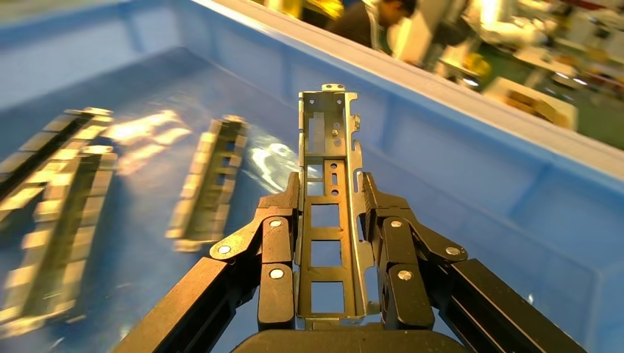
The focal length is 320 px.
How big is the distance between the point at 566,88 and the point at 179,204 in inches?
138.57

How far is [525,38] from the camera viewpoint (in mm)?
2573

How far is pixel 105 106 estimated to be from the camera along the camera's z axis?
1.083 ft

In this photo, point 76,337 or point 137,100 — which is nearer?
point 76,337

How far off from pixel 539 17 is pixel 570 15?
290 millimetres

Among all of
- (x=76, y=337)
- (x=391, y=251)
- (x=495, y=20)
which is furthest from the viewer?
(x=495, y=20)

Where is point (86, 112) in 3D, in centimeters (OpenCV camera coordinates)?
(-20.5, -6.1, 28.7)

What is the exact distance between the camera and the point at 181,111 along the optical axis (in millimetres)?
332

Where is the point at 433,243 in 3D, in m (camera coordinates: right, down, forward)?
(0.037, 0.020, 0.100)

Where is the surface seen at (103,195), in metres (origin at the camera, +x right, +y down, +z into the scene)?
(-0.156, 0.011, 0.236)

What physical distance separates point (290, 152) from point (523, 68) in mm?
3363

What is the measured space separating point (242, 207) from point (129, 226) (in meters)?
0.084

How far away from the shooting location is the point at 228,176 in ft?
0.839

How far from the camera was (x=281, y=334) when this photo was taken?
0.208 ft

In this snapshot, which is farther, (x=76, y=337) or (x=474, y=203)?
(x=474, y=203)

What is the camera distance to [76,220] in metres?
0.219

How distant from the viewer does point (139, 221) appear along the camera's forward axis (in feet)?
0.794

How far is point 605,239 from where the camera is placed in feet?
0.730

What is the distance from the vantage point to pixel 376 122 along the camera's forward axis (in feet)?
0.947

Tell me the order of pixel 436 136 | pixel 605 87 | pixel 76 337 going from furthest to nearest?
pixel 605 87, pixel 436 136, pixel 76 337

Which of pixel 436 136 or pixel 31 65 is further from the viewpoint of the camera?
pixel 31 65

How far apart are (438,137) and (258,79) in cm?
20.8

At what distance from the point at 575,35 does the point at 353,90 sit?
3.402m
